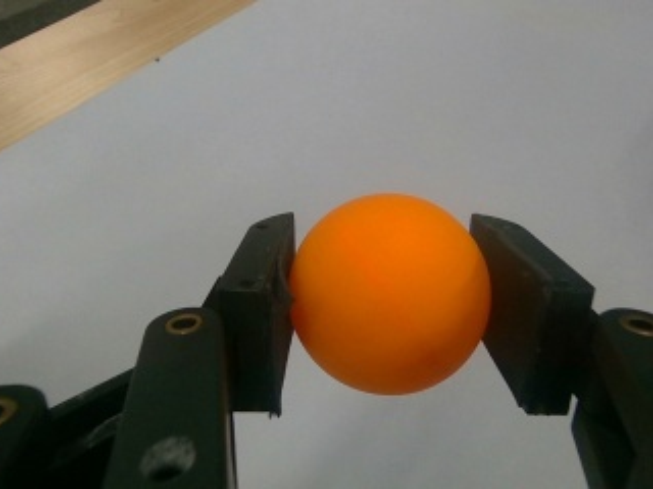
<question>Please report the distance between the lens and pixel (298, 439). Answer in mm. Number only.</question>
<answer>207</answer>
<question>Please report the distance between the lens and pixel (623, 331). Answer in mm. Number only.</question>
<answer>68</answer>
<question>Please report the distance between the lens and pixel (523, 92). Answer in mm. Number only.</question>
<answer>329</answer>
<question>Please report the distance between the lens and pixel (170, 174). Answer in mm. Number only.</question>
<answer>269</answer>
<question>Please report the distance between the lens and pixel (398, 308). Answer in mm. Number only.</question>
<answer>82</answer>
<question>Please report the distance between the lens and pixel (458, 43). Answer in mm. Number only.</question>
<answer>348</answer>
